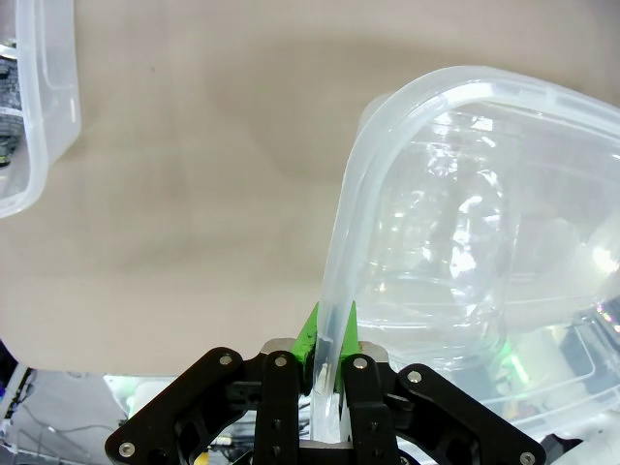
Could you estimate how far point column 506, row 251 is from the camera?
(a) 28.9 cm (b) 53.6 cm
a
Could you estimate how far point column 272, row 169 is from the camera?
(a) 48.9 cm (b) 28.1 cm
b
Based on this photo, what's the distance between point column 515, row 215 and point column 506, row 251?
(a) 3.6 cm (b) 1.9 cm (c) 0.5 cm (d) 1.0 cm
a
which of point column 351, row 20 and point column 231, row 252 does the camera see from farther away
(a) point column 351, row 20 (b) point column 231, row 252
b
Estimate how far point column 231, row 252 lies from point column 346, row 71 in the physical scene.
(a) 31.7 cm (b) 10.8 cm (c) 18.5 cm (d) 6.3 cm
c
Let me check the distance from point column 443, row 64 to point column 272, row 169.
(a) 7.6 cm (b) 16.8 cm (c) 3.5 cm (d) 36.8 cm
b
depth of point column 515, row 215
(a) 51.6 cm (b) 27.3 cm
b
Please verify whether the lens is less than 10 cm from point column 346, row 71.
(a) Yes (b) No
b
